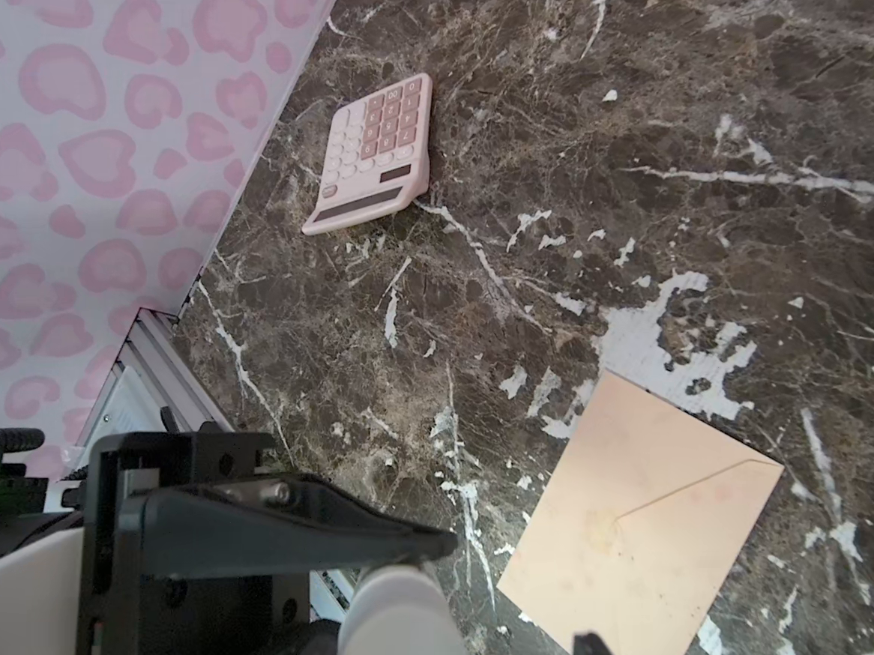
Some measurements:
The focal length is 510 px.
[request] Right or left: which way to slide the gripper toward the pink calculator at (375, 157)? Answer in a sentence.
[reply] The pink calculator at (375, 157) is positioned to the gripper's left.
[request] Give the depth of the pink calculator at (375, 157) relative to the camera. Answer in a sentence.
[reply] In camera coordinates, the pink calculator at (375, 157) has a depth of 0.458m.
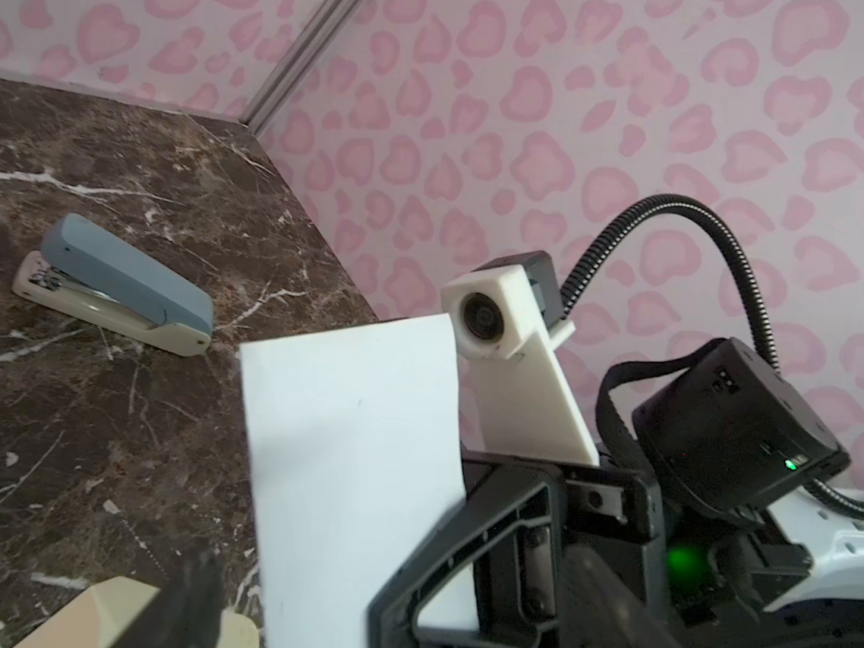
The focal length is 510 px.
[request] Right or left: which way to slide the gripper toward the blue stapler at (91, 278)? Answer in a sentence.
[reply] The blue stapler at (91, 278) is positioned to the gripper's left.
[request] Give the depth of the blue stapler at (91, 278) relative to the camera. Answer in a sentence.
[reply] In camera coordinates, the blue stapler at (91, 278) has a depth of 0.391m.
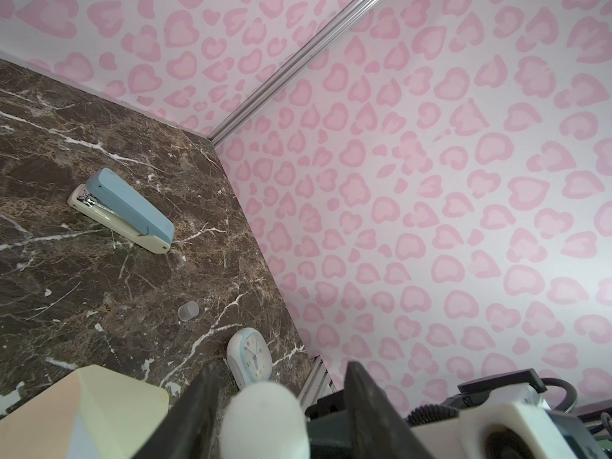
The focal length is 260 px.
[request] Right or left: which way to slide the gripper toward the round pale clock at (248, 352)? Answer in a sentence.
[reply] The round pale clock at (248, 352) is positioned to the gripper's left.
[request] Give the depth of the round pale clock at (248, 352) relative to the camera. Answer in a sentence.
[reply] In camera coordinates, the round pale clock at (248, 352) has a depth of 0.473m.
